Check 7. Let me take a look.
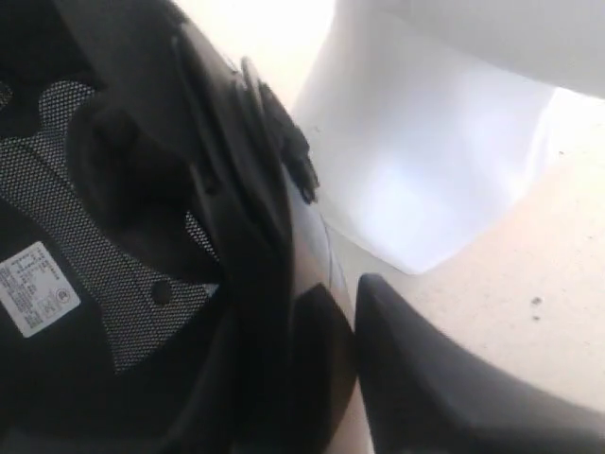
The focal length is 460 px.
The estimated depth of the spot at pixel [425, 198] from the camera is 258 mm.
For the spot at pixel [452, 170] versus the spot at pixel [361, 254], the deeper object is the spot at pixel [361, 254].
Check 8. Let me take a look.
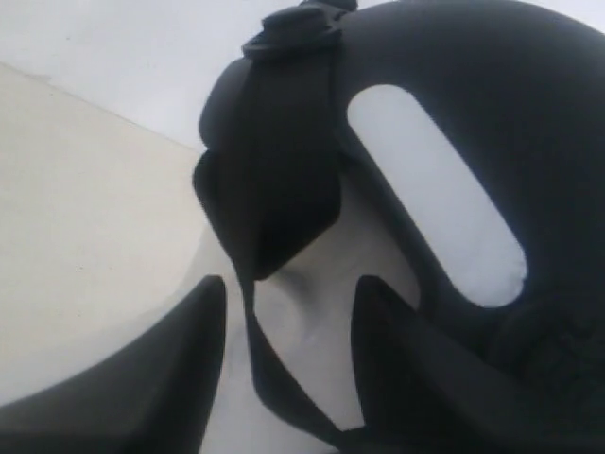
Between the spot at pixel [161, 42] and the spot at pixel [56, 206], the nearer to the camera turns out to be the spot at pixel [56, 206].
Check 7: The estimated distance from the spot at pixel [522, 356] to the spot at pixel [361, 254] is 108 mm.
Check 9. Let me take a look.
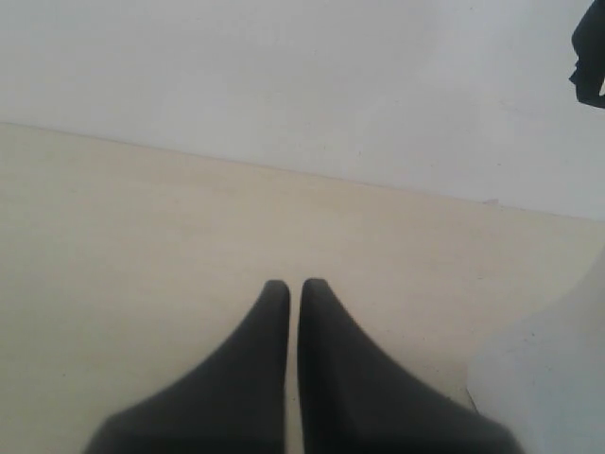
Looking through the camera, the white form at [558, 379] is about 310 mm away.
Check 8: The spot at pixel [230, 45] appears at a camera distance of 646 mm.
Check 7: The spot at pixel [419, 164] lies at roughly 249 mm from the camera.
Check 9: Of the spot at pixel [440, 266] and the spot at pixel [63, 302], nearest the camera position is the spot at pixel [63, 302].
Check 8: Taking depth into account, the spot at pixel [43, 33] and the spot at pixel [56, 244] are 240 mm apart.
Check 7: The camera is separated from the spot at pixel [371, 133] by 251 mm.
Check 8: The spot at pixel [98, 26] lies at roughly 548 mm from the camera.
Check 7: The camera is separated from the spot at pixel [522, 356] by 269 mm.
